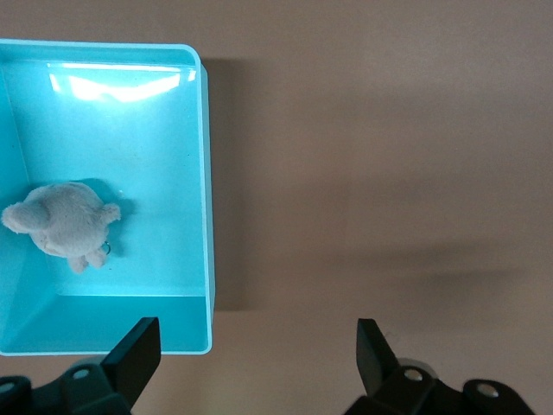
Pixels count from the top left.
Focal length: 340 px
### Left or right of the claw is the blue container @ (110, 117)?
left

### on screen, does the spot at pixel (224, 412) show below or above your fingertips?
below

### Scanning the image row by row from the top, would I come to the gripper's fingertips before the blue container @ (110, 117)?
no

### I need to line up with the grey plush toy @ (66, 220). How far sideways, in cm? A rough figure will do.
left by 21 centimeters

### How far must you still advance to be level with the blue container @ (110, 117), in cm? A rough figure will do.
23 centimeters

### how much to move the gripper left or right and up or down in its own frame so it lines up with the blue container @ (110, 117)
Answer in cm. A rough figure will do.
left by 18 centimeters, up by 15 centimeters

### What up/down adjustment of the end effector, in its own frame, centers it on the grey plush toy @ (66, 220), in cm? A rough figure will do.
up by 4 centimeters

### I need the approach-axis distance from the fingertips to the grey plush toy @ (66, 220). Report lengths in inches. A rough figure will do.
7 inches

